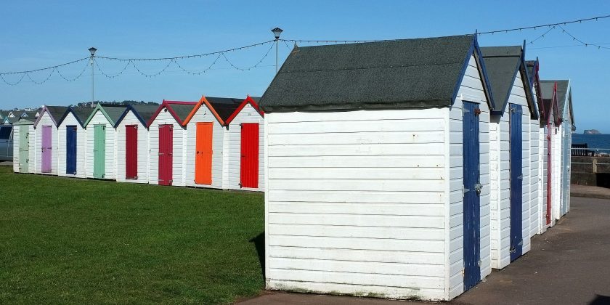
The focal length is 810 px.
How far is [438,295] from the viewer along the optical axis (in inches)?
360

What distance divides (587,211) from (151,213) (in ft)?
36.4

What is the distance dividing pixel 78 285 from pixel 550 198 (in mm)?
10976

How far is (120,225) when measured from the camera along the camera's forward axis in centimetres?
1655

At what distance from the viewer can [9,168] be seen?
37906 millimetres

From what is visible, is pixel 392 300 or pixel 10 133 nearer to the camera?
pixel 392 300

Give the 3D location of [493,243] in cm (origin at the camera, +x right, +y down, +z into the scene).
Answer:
(279, 135, 1192)

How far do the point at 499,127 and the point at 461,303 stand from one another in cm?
350

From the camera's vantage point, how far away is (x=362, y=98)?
946 centimetres

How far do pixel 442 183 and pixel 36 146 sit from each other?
28265 mm

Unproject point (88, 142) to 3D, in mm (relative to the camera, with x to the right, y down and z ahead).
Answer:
(-8420, -381, 31297)

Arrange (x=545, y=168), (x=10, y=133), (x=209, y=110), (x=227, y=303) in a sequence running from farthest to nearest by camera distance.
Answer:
1. (x=10, y=133)
2. (x=209, y=110)
3. (x=545, y=168)
4. (x=227, y=303)

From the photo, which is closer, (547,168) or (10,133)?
(547,168)

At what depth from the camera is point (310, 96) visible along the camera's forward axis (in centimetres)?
980

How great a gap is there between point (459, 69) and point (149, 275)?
15.9 feet

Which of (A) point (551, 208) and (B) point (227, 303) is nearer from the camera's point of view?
(B) point (227, 303)

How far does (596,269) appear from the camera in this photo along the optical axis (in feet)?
38.3

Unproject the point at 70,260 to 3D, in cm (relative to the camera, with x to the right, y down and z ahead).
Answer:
(-351, 161, 1206)

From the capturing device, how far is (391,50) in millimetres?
10227

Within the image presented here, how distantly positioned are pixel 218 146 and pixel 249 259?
13.7 meters

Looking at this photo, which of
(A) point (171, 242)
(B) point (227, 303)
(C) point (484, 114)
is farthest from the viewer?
(A) point (171, 242)

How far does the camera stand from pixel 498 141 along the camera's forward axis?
1178 cm

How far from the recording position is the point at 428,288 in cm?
916
